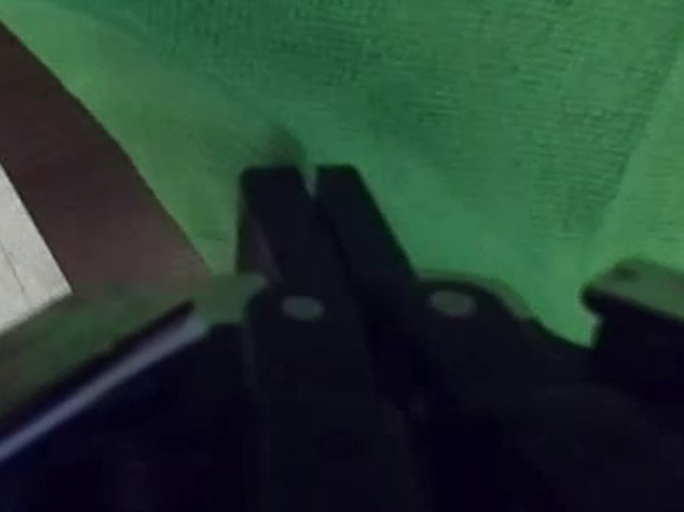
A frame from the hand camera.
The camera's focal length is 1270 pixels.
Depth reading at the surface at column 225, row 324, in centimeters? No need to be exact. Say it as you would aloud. thirteen centimetres
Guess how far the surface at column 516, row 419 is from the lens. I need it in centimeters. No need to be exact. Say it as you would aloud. eleven centimetres
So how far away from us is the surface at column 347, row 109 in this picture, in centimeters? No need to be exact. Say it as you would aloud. twenty-three centimetres
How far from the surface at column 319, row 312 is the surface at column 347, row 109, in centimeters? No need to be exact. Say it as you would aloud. eleven centimetres
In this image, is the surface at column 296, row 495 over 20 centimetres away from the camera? no
